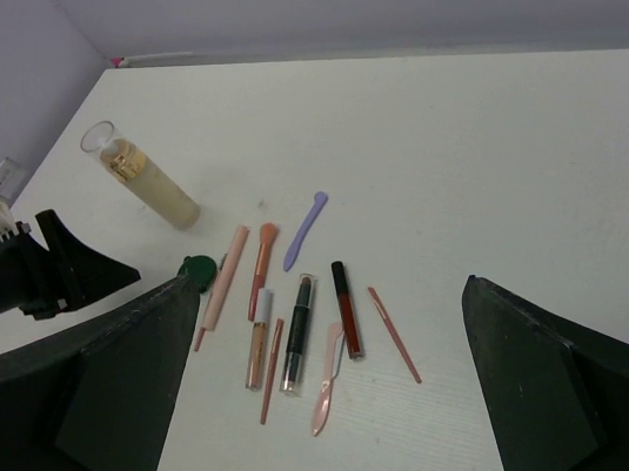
camera depth of the dark green round disc at (x=199, y=267): 552 mm
